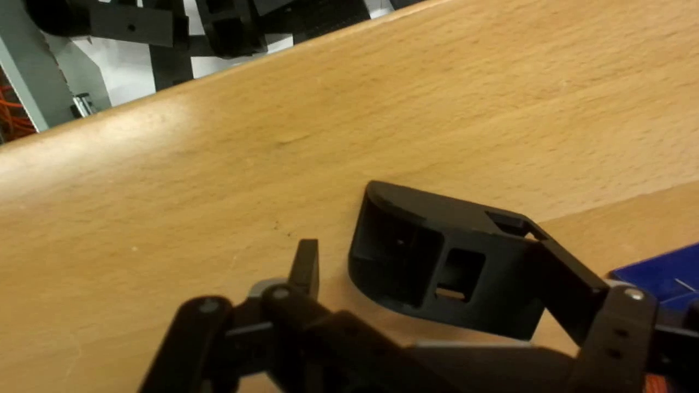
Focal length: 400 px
[INFO] viewer distance to the spot at 602,220: 201 mm.
[INFO] the spot at 152,343 z-depth: 227 mm.
[INFO] deeper of the spot at 358,259 and the spot at 622,289: The spot at 358,259.
[INFO] sensor-to-spot at 613,231 distance: 203 mm.
[INFO] camera range to the spot at 157,186: 198 mm.
[INFO] measured depth of the spot at 190,250: 209 mm.
[INFO] measured distance the spot at 157,186 to the spot at 152,343: 94 mm.
